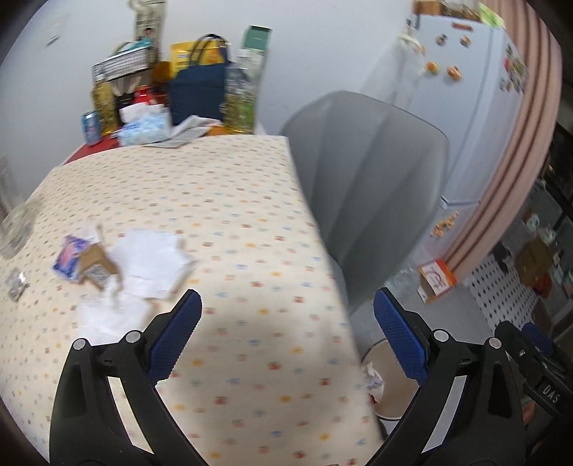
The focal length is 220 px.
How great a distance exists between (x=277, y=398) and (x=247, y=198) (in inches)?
10.54

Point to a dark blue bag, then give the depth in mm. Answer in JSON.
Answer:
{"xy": [197, 93], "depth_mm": 491}

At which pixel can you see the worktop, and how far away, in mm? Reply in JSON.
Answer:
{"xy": [229, 222], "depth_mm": 284}

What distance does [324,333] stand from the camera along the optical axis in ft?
0.625

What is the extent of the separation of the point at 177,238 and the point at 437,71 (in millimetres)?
1106

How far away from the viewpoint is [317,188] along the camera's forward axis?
63.2 centimetres

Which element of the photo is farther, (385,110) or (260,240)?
(385,110)

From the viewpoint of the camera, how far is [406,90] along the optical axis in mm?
771

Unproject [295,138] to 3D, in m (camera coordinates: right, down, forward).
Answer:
(0.026, -0.256, 0.586)

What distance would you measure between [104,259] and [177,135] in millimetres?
438

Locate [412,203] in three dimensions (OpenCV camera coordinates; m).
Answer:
(0.261, -0.054, 0.402)

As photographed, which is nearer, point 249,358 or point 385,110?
point 249,358

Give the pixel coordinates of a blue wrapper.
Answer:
(70, 256)

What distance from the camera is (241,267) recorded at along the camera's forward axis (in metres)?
0.236

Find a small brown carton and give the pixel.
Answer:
[96,267]

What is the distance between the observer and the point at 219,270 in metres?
0.229

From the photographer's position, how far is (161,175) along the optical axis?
1.150 ft

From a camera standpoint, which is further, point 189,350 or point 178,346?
point 189,350

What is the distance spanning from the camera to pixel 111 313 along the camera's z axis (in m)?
0.139

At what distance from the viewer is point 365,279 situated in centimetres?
51.1
